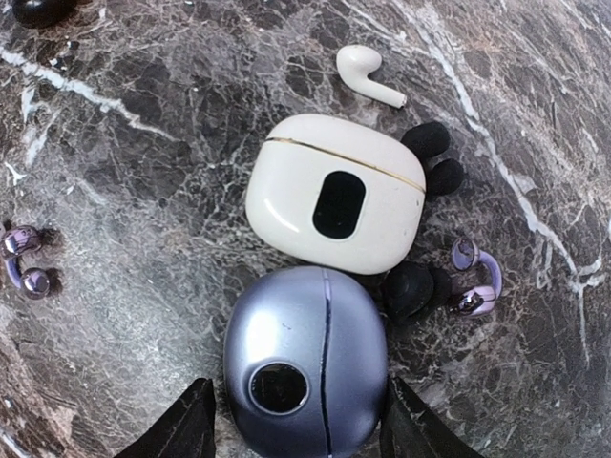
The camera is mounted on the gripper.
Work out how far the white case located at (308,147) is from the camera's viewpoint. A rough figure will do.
Looks like 9 cm.

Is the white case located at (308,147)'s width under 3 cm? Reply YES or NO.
NO.

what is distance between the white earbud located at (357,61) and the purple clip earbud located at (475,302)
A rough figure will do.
Estimated: 9 cm.

